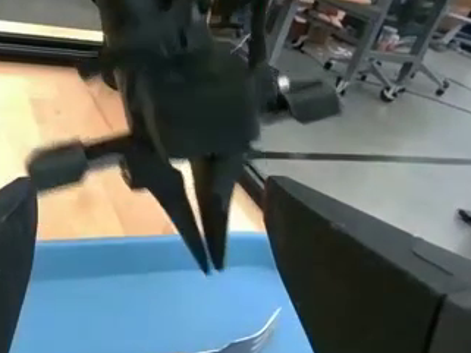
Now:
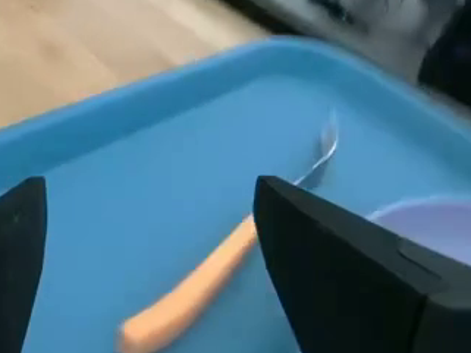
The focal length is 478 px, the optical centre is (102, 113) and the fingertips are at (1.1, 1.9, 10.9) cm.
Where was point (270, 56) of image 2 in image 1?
[254, 246]
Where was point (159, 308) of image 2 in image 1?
out of view
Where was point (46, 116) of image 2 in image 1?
[54, 241]
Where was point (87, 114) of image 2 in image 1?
[87, 249]
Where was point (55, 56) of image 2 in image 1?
[85, 208]
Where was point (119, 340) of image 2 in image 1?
out of view
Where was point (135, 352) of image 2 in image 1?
out of view
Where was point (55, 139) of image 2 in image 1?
[49, 261]
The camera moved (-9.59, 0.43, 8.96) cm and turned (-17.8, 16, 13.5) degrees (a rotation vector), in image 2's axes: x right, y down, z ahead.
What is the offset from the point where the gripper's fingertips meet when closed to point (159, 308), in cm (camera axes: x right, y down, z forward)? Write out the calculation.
Same point in image 1: out of view, so can't triangulate
Estimated depth ≈ 18.4 cm
Right of the camera = (x − centre x) × depth ÷ focal length = (159 − 102) × 18.4 ÷ 478 = 2.2 cm
Down from the camera = (y − centre y) × depth ÷ focal length = (308 − 113) × 18.4 ÷ 478 = 7.5 cm
From the fingertips = (right, down, depth) − fingertips = (2.2, 7.5, 18.4) − (1.1, 1.9, 10.9) = (1.1, 5.6, 7.5) cm
Would closing now pinch that exact spot? no
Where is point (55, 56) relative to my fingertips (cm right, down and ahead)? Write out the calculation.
Same point in image 1: (85, 208)
Lens distortion: small
With the camera's turn undone = (85, 208) rotated by (17.8, -16, -13.5) degrees = (-46, 77)
Parallax in x = -46 − 55 = -101 px
Pixels from centre = -46 − 102 = -148 px
Depth = (focal length × move right − pixels from centre × move ahead) ÷ parallax = (478 × (-9.59) − (-148) × 8.96) ÷ (-101) = (-4584.02 − (-1326.08)) ÷ (-101) = -3257.94 ÷ (-101) = 32.3 cm
Right of the camera = (x − centre x) × depth ÷ focal length = (55 − 102) × 32.3 ÷ 478 = -3.2 cm
Down from the camera = (y − centre y) × depth ÷ focal length = (56 − 113) × 32.3 ÷ 478 = -3.9 cm
From the fingertips = (right, down, depth) − fingertips = (-3.2, -3.9, 32.3) − (1.1, 1.9, 10.9) = (-4.3, -5.8, 21.4) cm
Would closing now pinch that exact spot? no
